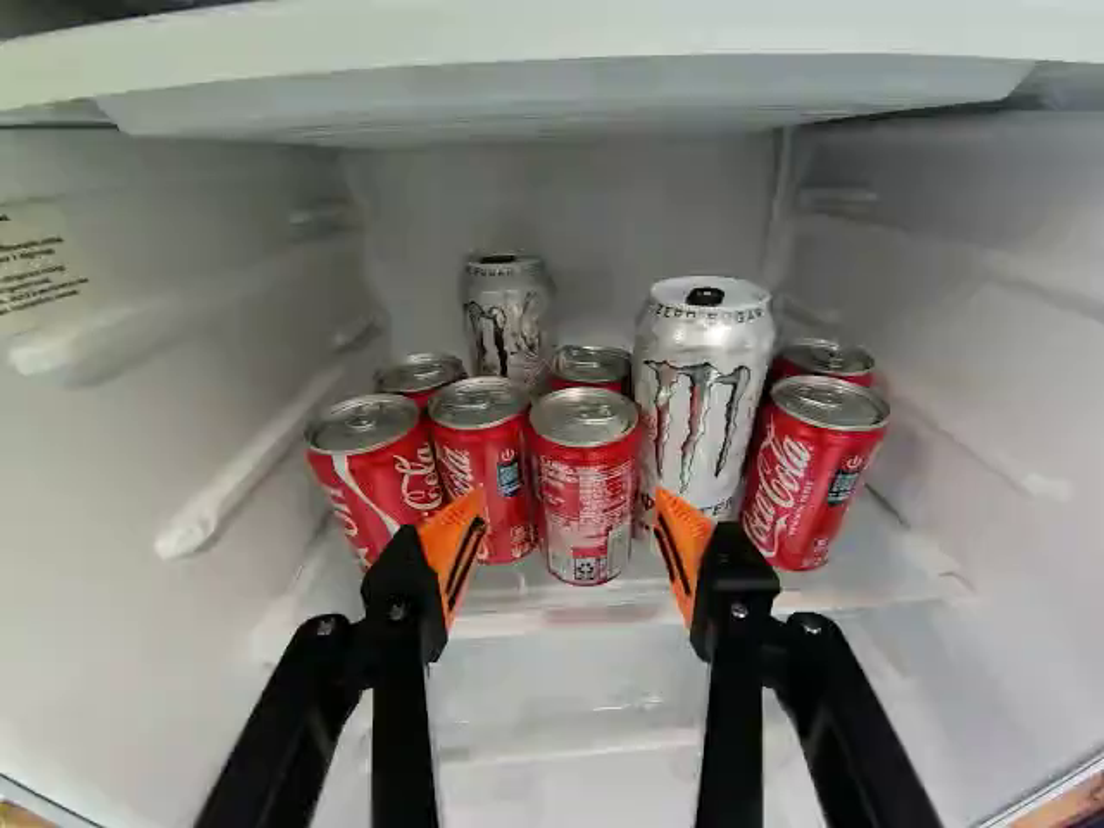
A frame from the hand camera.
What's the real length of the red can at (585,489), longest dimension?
around 10.5 cm
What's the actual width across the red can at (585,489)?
around 4.9 cm
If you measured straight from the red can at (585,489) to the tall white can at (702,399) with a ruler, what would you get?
around 7.4 cm
